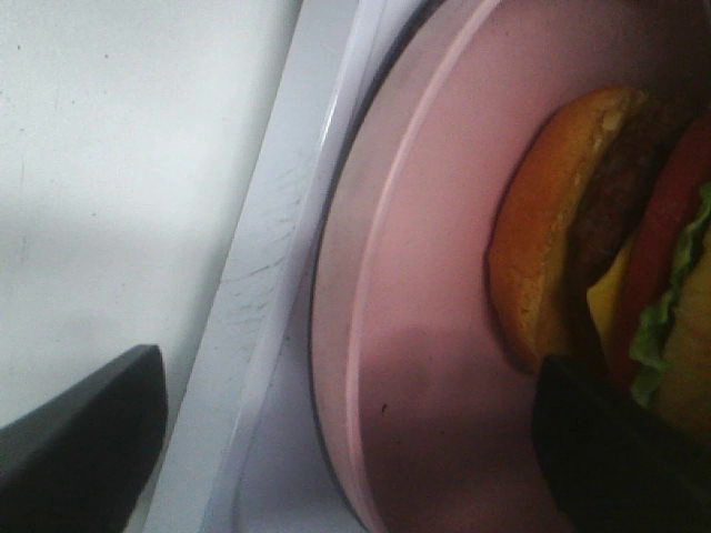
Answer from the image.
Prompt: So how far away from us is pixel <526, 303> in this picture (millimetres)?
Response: 185mm

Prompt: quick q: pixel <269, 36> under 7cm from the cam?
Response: No

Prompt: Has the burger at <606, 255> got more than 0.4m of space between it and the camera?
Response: No

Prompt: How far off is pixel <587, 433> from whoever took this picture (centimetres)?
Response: 10cm

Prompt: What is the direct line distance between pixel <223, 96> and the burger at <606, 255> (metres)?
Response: 0.13m

